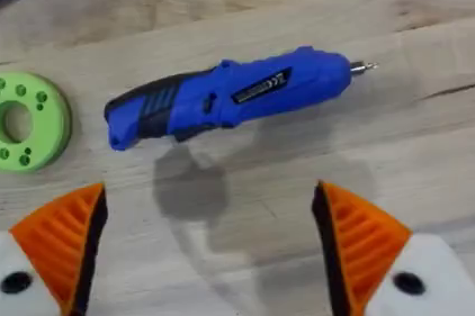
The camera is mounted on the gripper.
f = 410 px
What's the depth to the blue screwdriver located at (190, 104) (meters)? Approximately 0.313 meters.
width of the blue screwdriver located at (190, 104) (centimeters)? I'd estimate 4.6 centimeters.
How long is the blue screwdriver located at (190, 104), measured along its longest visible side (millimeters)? I'd guess 198 millimeters.
